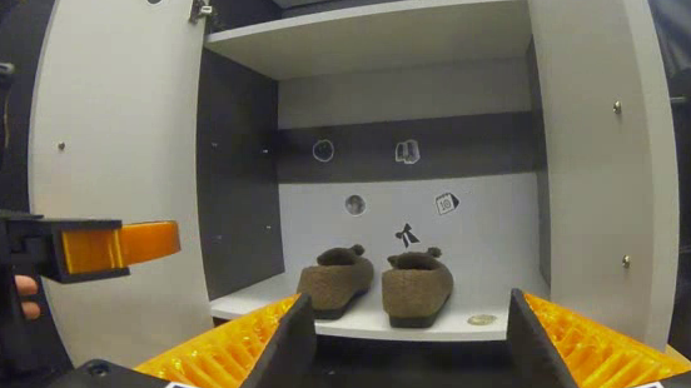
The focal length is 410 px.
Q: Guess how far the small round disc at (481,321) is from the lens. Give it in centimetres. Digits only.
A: 45.6
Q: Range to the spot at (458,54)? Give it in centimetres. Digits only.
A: 61.7
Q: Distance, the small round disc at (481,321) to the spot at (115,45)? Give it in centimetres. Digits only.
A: 56.4
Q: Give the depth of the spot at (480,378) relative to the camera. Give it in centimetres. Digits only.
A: 58.2
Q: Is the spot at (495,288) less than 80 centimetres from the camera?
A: yes
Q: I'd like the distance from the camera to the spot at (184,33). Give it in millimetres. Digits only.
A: 485
